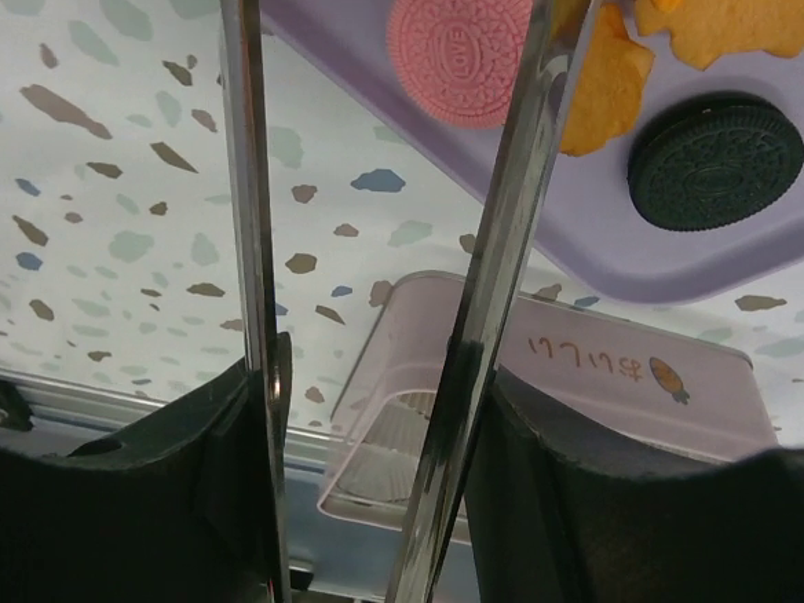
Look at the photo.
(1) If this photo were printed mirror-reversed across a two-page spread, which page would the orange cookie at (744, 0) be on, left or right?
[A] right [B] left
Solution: B
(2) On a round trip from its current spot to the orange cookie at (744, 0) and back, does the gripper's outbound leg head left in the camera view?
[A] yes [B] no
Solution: B
